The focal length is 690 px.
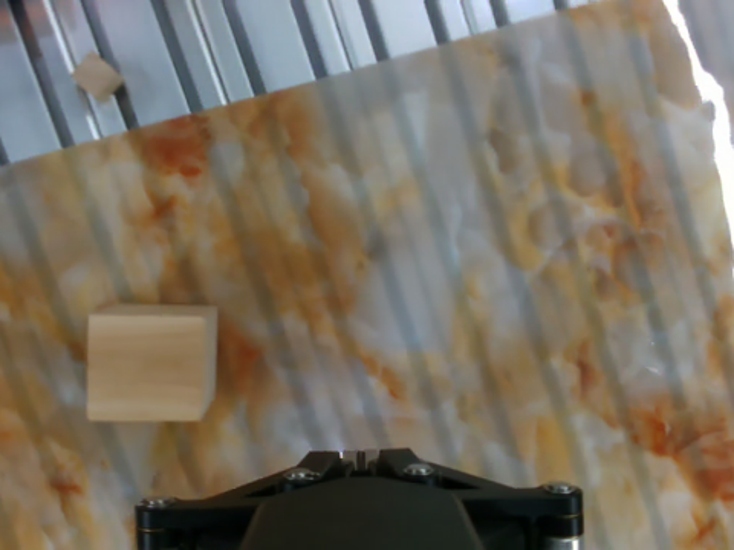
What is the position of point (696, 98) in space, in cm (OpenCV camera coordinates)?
(21.7, -11.6, 46.0)

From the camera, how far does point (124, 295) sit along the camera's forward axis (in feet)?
1.410

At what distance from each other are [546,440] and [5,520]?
35.1cm

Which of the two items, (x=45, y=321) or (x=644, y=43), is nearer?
(x=45, y=321)

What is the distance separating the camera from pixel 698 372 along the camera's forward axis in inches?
18.64

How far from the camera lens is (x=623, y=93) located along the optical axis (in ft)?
1.491

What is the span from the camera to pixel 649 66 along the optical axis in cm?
45.5

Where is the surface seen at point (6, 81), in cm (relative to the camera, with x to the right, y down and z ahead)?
(-21.6, -11.6, 41.6)

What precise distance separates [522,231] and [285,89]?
0.177 meters

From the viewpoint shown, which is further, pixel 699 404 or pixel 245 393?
pixel 699 404

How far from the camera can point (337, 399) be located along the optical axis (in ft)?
1.472

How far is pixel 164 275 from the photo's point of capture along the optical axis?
16.97 inches

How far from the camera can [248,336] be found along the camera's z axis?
1.442ft

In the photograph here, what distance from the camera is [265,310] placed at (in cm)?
44.0

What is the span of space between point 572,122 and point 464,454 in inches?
9.03

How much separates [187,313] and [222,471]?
0.114m

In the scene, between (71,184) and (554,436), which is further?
(554,436)

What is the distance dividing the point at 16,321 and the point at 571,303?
35.3 cm

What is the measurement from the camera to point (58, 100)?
420 mm

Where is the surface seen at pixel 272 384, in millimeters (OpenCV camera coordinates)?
(-61, 70, 443)

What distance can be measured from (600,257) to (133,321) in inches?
11.69
